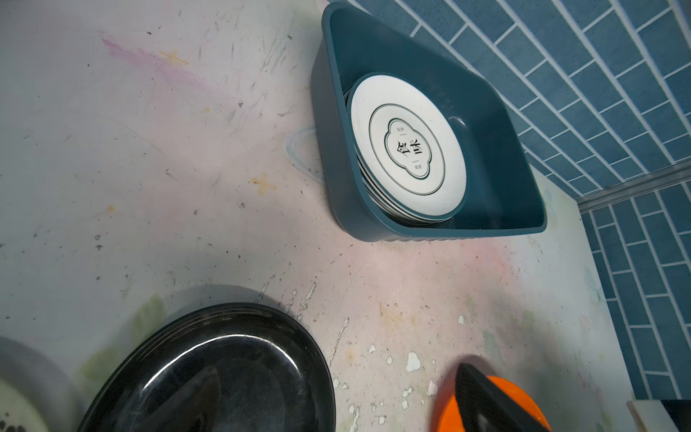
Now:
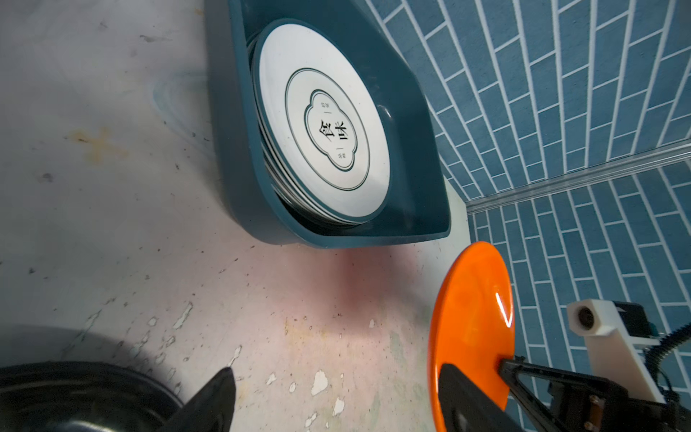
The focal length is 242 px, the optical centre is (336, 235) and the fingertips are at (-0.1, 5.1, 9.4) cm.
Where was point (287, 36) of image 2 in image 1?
[367, 85]
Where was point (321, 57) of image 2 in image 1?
[395, 93]
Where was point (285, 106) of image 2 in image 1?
[369, 136]
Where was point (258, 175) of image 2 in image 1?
[359, 188]
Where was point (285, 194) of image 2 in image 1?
[377, 202]
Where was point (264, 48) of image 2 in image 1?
[353, 99]
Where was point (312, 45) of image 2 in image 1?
[387, 86]
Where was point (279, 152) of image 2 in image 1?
[368, 171]
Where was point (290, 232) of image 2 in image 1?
[383, 228]
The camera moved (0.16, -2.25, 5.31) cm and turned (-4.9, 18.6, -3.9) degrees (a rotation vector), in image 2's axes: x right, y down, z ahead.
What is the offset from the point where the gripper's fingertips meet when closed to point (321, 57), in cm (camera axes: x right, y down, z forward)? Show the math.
Match in image 1: (395, 93)
Lens distortion: small
Corrected for the turn = (395, 93) rotated by (4.9, -18.6, 3.9) degrees = (327, 71)
Parallax in y = 71 - 57 = 14 px
Pixels from centre = 71 - 235 = -164 px
Depth = (focal length * move down - pixels from centre * move ahead) / parallax = (242 * (-2.25) - (-164) * 5.31) / 14 = (-544.5 - (-870.84)) / 14 = 326.34 / 14 = 23.3 cm
Right of the camera: about -1.4 cm
Down from the camera: about -16.0 cm
Offset = (right, down, depth) - fingertips = (-1.4, -16.0, 23.3) - (-0.1, 5.1, 9.4) = (-1.3, -21.1, 13.9) cm
Between the fingers? no
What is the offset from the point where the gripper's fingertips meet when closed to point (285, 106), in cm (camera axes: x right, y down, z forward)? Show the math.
Match in image 1: (369, 136)
Lens distortion: small, but non-square pixels can throw off triangulation
Depth: about 19.0 cm
Right of the camera: about -4.0 cm
Down from the camera: about -9.5 cm
Offset = (right, down, depth) - fingertips = (-4.0, -9.5, 19.0) - (-0.1, 5.1, 9.4) = (-3.9, -14.6, 9.6) cm
Between the fingers? no
